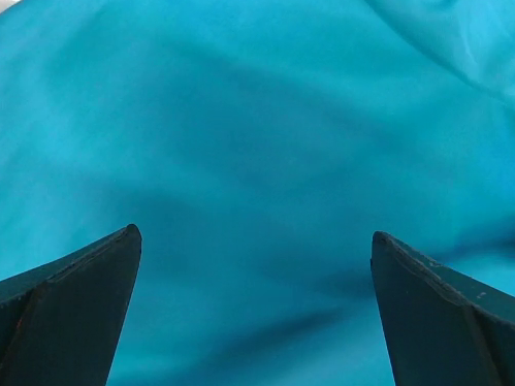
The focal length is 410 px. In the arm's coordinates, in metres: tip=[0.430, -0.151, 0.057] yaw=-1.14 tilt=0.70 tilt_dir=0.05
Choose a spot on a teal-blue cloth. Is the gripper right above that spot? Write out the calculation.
Teal-blue cloth: pixel (265, 103)
Going straight down, the gripper lands at: (232, 209)
Gap right in the picture ≈ 0.015 m
Gap up in the picture ≈ 0.048 m
Picture right, in the arm's axes = (cos(yaw), sin(yaw)) = (cos(-1.14), sin(-1.14)) = (0.418, -0.909)
Picture up, in the arm's axes = (-sin(yaw), cos(yaw)) = (0.909, 0.418)
Move = gap right × picture right + gap up × picture up = 0.015 × (0.418, -0.909) + 0.048 × (0.909, 0.418) = (0.050, 0.006) m
New position = tip + move = (0.430, -0.151) + (0.050, 0.006) = (0.480, -0.145) m
Length of the move = √(0.050² + 0.006²) = 0.050 m
Lined up (within 0.02 m)? 0.050 ≥ 0.02, so no
